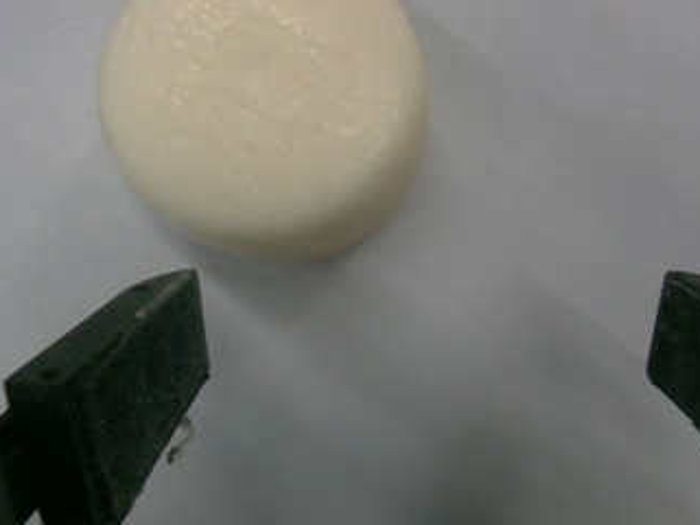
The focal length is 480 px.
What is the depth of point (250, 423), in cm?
11.2
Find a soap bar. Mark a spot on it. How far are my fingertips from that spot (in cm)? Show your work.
Where the fingertips would meet: pixel (426, 289), depth: about 11.2 cm
Soap bar: pixel (265, 121), depth: about 8.5 cm
Forward = object depth - fingertip depth = 8.5 - 11.2 = -2.7 cm
Right of the fingertips: about -3.1 cm
Down from the fingertips: about -3.2 cm
Straight-line distance = sqrt(forward^2 + right^2 + down^2) = sqrt((-2.7)^2 + (-3.1)^2 + (-3.2)^2) = 5.2 cm
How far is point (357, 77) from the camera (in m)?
0.087
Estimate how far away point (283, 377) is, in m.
0.113
